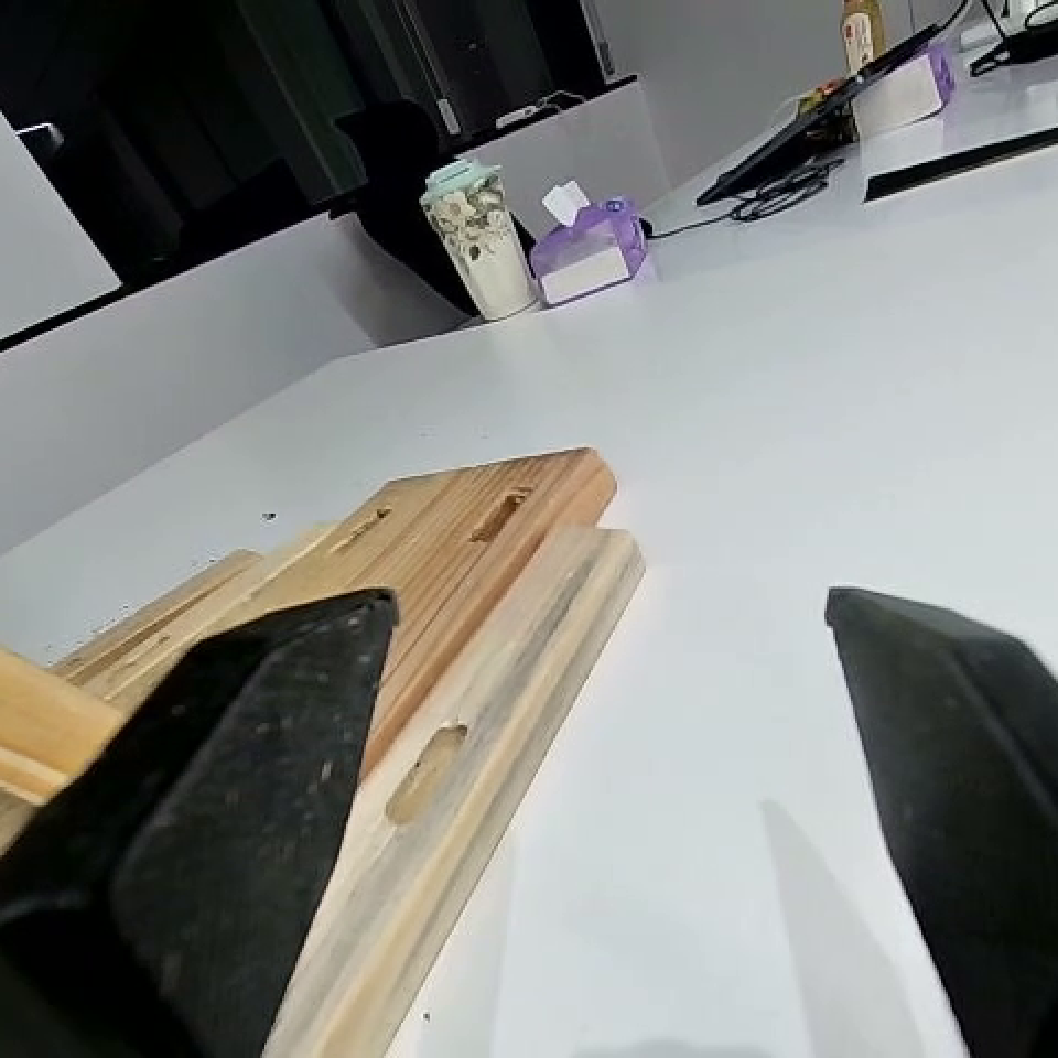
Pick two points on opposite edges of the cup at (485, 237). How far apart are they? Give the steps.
Actual size: about 7.2 cm
Edges: (448, 249), (514, 229)
Size in the image = sqrt((514 - 448)^2 + (249 - 229)^2) = 69 px
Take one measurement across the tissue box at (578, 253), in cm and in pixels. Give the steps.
Actual size: about 11.5 cm
Edges: (532, 271), (640, 231)
Size in the image = sqrt((640 - 532)^2 + (271 - 231)^2) = 115 px
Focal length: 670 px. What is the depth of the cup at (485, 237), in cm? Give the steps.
Depth = focal length * actual size / size in the image = 670 * 7.2 / 69 = 69.9 cm
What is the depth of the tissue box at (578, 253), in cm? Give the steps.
Depth = focal length * actual size / size in the image = 670 * 11.5 / 115 = 67.0 cm
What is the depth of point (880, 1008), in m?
0.11
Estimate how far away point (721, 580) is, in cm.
21.8
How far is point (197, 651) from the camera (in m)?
0.07
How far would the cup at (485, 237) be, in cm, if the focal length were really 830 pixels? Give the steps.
Depth = focal length * actual size / size in the image = 830 * 7.2 / 69 = 86.6 cm
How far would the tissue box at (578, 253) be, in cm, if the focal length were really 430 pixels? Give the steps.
Depth = focal length * actual size / size in the image = 430 * 11.5 / 115 = 43.0 cm
